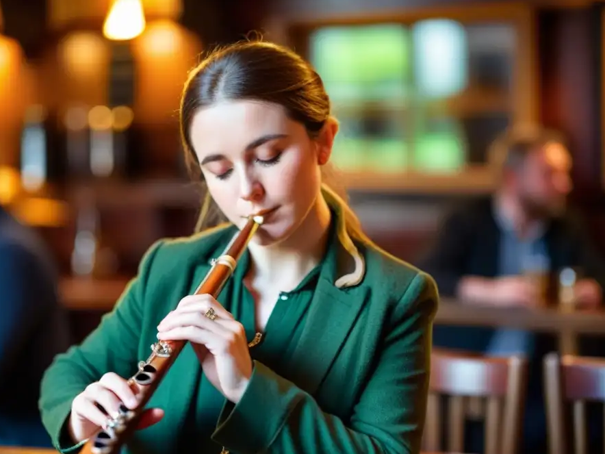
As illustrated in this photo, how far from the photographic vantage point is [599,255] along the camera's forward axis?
14.3 feet

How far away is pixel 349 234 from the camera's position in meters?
1.47

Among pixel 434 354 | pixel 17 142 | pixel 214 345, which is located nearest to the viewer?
pixel 214 345

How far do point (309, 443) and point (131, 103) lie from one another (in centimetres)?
534

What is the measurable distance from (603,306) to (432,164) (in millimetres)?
2253

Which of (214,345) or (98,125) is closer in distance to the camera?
(214,345)

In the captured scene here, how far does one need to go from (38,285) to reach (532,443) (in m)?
1.68

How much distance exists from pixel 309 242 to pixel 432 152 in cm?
456

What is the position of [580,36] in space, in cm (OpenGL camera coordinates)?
(162, 111, -525)

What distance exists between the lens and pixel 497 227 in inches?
160

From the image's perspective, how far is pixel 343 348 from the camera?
1.32 meters

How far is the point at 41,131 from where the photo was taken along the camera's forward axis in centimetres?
620

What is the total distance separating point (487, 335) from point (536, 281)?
46cm

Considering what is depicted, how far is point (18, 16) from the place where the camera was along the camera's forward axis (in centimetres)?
572

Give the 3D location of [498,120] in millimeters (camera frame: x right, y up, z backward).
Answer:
(1247, 675, -5719)

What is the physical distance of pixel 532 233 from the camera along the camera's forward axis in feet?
13.4

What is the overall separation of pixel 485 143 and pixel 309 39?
132 centimetres

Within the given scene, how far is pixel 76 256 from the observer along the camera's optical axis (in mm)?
6071

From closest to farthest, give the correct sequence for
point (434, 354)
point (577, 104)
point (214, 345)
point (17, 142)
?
point (214, 345) < point (434, 354) < point (577, 104) < point (17, 142)

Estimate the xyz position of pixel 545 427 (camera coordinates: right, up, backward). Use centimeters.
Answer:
(83, -68, -305)

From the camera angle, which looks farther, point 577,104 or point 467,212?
point 577,104

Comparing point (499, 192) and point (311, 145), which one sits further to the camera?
point (499, 192)

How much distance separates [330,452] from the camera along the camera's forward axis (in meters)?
1.22
